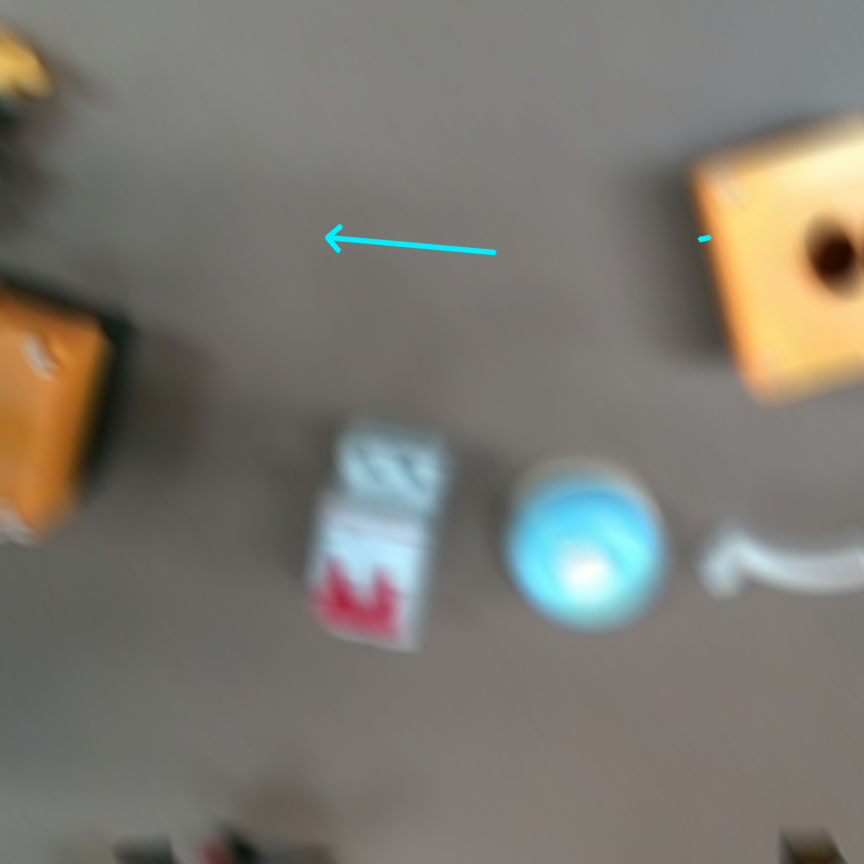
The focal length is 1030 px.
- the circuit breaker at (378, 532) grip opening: 4.2cm
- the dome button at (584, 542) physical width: 6.5cm
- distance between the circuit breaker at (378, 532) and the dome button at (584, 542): 8.1cm
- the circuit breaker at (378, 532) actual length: 8.0cm
